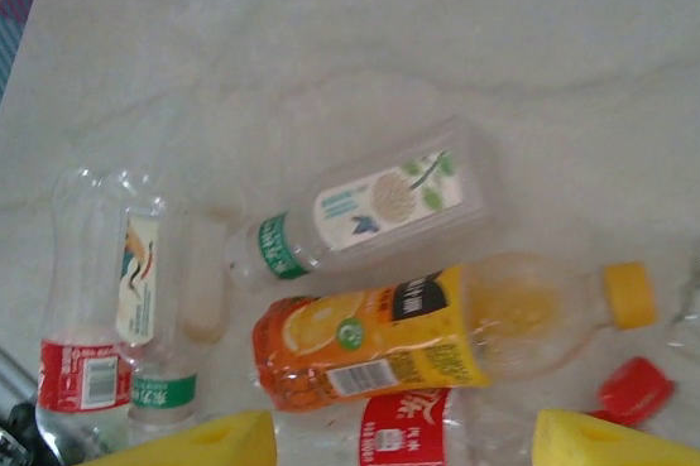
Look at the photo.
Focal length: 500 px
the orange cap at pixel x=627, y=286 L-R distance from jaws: 10.0 centimetres right
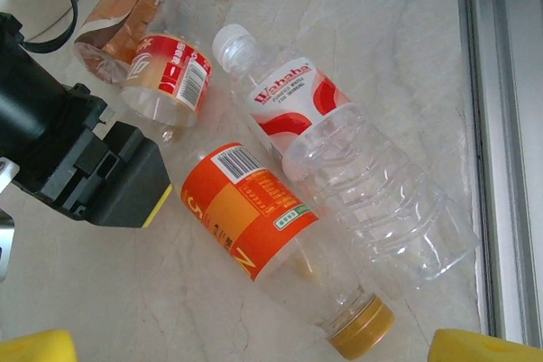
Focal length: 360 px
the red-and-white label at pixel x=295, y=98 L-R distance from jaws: 2.8 centimetres right
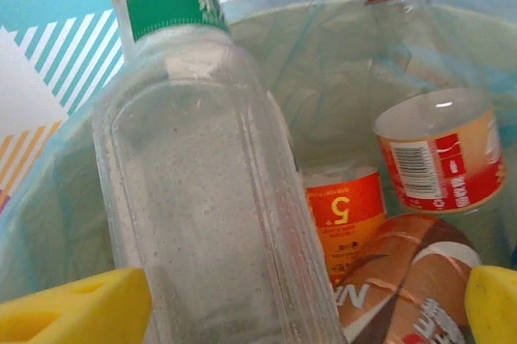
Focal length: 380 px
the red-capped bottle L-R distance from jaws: 6.4 centimetres right
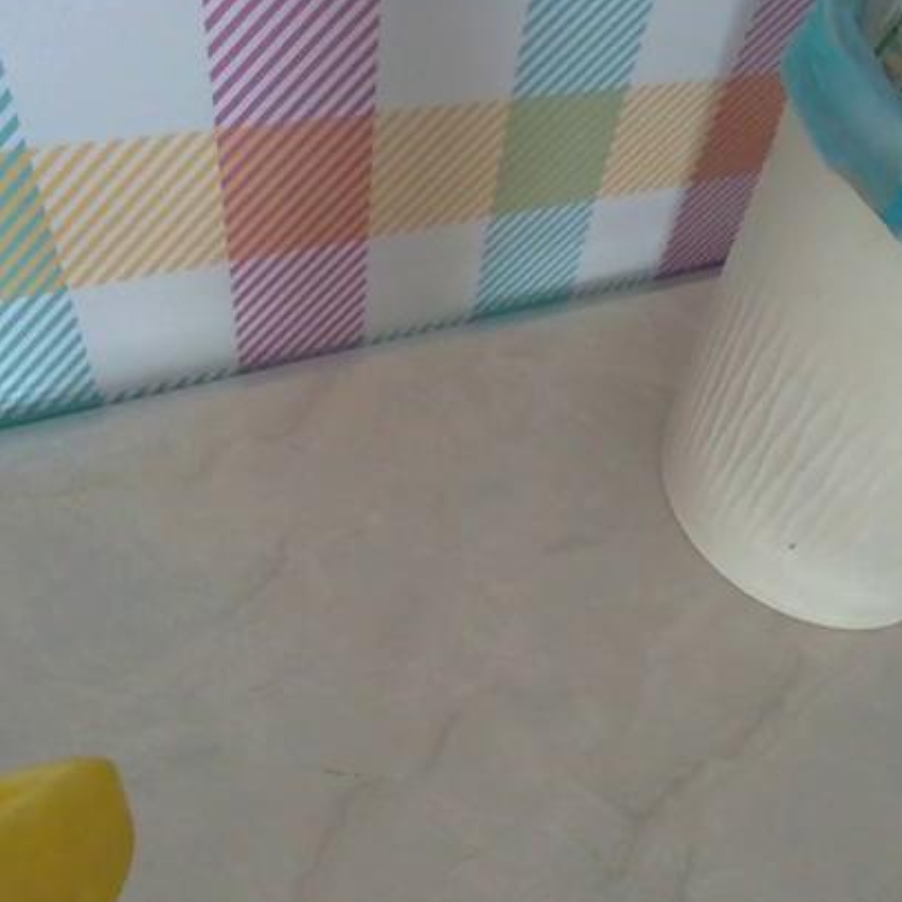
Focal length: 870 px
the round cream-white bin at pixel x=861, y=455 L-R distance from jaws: 14.8 centimetres right
